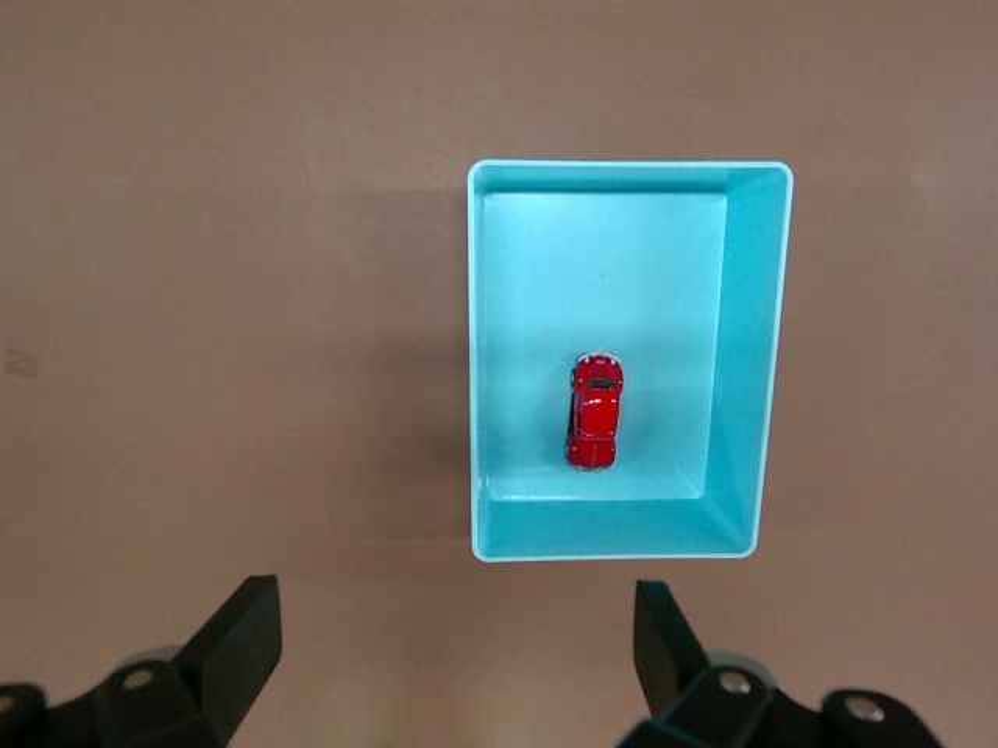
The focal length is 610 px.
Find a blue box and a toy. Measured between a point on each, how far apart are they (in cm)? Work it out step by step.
Blue box: at (646, 264), depth ~ 55.3 cm
Toy: at (598, 374), depth ~ 54.0 cm
Gap in the image plane ~ 11.2 cm
Depth gap = 55.3 - 54.0 = 1.3 cm
Total distance = sqrt(gap in the image plane**2 + depth gap**2) = sqrt(11.2**2 + 1.3**2) = 11.3 cm
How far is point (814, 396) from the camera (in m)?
0.586
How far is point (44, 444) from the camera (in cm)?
57.6
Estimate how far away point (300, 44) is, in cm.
50.8
